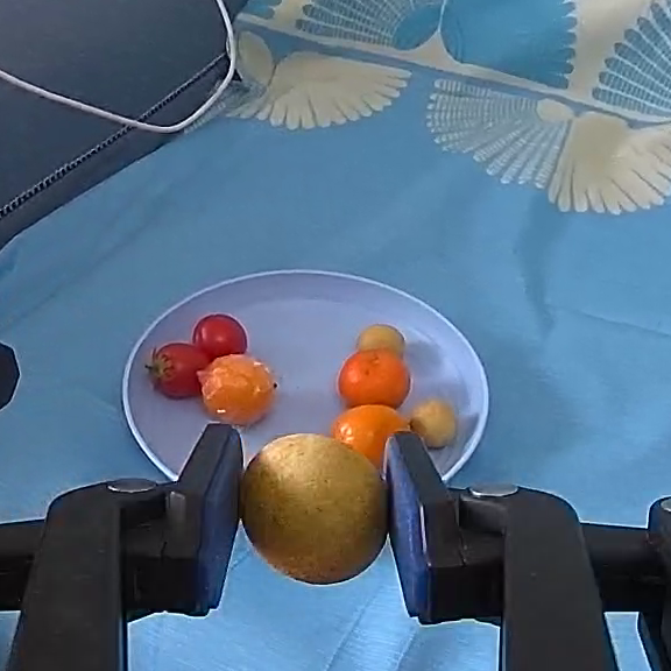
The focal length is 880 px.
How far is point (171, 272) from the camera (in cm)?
57.3
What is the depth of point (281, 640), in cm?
35.2
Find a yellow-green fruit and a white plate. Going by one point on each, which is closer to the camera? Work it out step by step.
Yellow-green fruit: at (313, 502), depth ≈ 11.7 cm
White plate: at (301, 318), depth ≈ 52.7 cm
Depths: 11.7 < 52.7
Closer: yellow-green fruit
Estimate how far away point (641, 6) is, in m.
0.71
